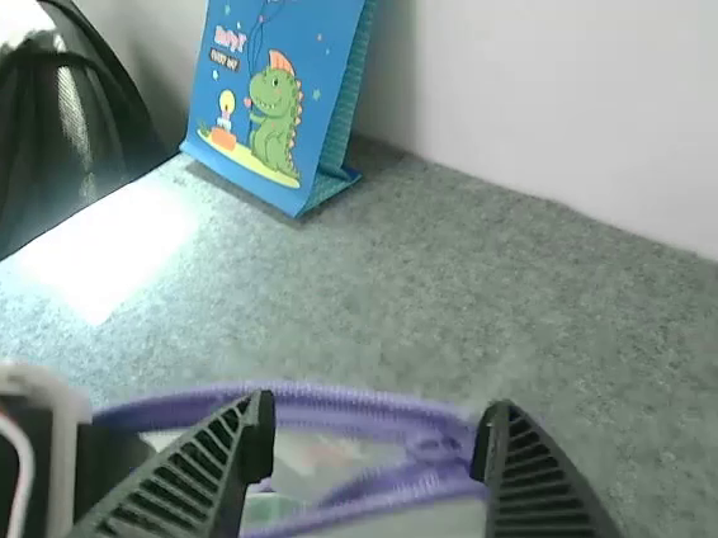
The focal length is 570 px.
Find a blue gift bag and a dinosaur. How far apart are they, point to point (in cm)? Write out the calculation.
Blue gift bag: at (279, 66), depth ≈ 50.3 cm
Dinosaur: at (277, 94), depth ≈ 51.1 cm
Gap across the image ≈ 2.1 cm
Depth gap = 51.1 - 50.3 = 0.8 cm
Distance = √(gap across the image² + depth gap²) = √(2.1² + 0.8²) = 2.2 cm
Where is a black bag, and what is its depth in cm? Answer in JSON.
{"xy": [60, 132], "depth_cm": 60.6}
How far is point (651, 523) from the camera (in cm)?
30.1
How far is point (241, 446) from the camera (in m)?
0.115
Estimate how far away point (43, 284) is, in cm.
51.6
